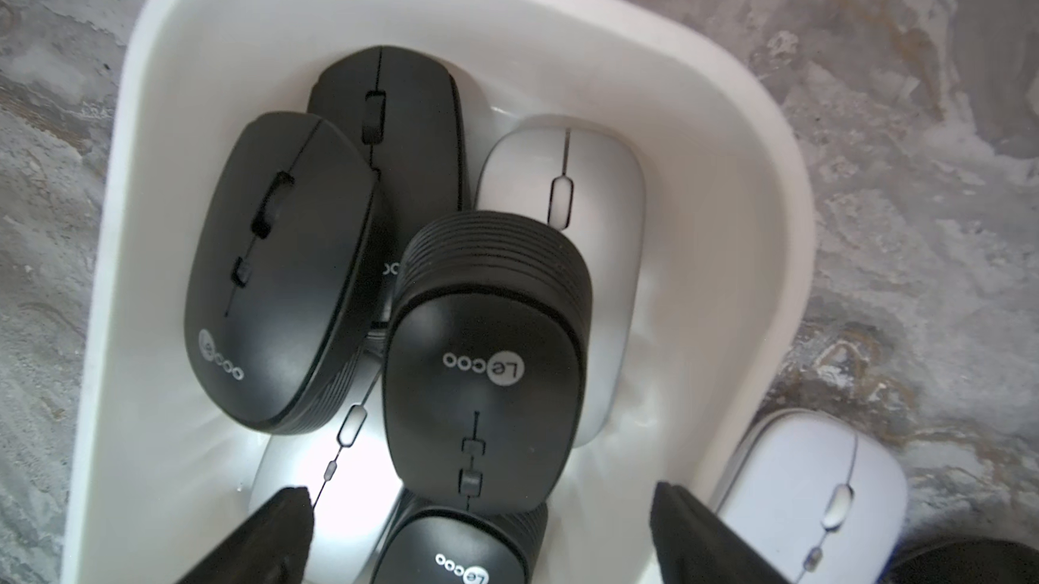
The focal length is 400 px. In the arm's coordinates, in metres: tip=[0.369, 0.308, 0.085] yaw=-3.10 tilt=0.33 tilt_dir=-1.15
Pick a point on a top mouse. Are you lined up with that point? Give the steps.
Top mouse: pixel (484, 359)
Where the gripper would land: (496, 457)
Gap right in the picture ≈ -0.002 m
Gap up in the picture ≈ 0.030 m
Picture right, in the arm's axes = (cos(yaw), sin(yaw)) = (cos(-3.10), sin(-3.10)) = (-0.999, -0.042)
Picture up, in the arm's axes = (-sin(yaw), cos(yaw)) = (0.042, -0.999)
Move = gap right * picture right + gap up * picture up = -0.002 * (-0.999, -0.042) + 0.030 * (0.042, -0.999) = (0.003, -0.030) m
New position = tip + move = (0.369, 0.308) + (0.003, -0.030) = (0.372, 0.278) m
Length of the move = sqrt(0.003^2 + (-0.030)^2) = 0.030 m
Lined up (within 0.02 m)? 0.030 >= 0.02, so no
